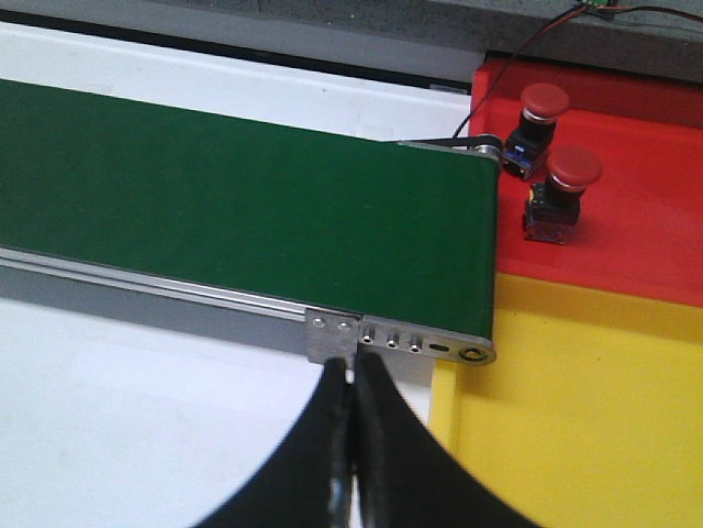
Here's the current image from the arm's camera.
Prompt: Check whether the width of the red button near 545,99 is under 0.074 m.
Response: Yep

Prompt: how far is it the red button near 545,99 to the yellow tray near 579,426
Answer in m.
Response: 0.245 m

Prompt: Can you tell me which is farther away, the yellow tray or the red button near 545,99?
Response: The red button

